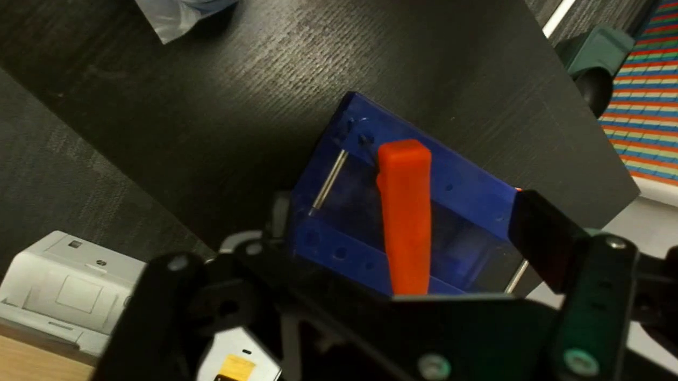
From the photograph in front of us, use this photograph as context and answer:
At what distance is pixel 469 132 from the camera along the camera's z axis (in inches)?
13.10

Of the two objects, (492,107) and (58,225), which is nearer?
(492,107)

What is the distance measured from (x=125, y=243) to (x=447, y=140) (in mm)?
1258

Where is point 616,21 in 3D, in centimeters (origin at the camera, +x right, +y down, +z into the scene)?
(92.0, -56.0, 128.3)

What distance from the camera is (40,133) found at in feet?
3.839

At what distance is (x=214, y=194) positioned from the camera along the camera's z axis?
0.312 metres

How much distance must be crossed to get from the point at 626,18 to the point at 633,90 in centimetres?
28.7

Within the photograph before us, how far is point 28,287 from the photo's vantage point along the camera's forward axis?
110.1cm

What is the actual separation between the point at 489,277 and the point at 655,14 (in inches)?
55.63

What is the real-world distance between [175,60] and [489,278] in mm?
321

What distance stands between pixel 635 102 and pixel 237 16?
4.297 ft

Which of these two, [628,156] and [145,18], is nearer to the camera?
[145,18]

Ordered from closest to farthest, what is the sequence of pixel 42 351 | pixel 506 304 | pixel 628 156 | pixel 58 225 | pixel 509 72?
1. pixel 506 304
2. pixel 509 72
3. pixel 42 351
4. pixel 628 156
5. pixel 58 225

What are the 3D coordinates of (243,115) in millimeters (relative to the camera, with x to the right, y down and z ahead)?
(-73, -58, 303)

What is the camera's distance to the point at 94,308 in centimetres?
114.4

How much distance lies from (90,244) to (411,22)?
52.20 inches

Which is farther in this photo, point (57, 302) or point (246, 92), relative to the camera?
point (57, 302)

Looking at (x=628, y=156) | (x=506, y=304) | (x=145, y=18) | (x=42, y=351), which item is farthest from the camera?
(x=628, y=156)

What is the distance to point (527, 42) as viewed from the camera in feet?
1.056

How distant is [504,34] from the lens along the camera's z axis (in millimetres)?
318

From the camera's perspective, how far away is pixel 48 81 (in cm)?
27.7

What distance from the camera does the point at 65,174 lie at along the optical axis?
1.208 m

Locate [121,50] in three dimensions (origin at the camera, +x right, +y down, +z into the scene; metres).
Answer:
(-0.154, -0.100, 0.280)
